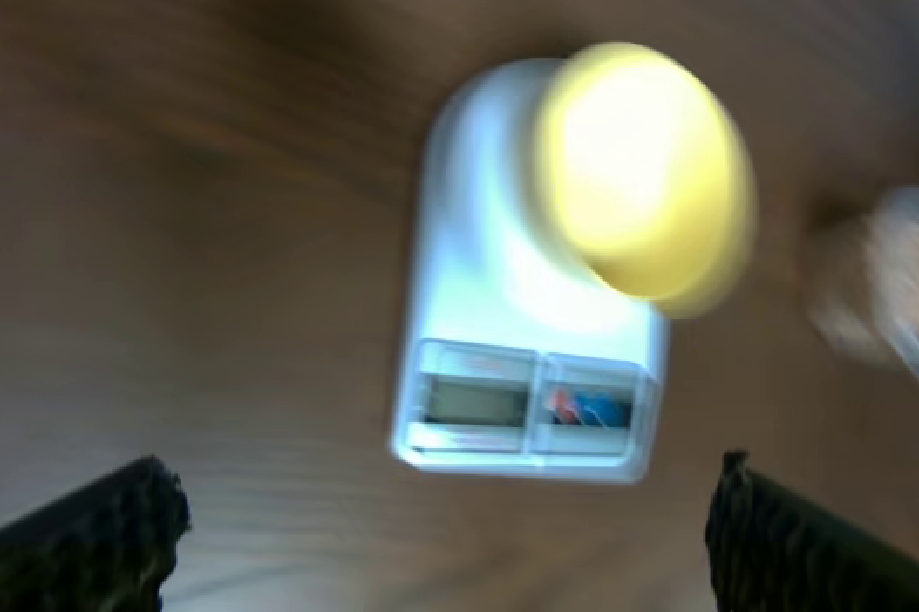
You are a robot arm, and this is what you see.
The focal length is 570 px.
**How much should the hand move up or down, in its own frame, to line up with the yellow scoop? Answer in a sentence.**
Offset is 0.2 in up.

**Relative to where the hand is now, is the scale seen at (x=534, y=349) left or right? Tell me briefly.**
Right, judging by the image.

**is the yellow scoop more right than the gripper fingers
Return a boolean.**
True

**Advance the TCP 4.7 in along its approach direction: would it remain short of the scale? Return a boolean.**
True

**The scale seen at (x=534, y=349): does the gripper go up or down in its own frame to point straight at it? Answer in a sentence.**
Shift down.

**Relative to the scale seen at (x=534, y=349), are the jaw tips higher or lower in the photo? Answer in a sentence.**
In the photo, the jaw tips appear lower than the scale seen at (x=534, y=349).

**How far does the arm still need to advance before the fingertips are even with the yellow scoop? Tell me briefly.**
Approximately 9.4 in.

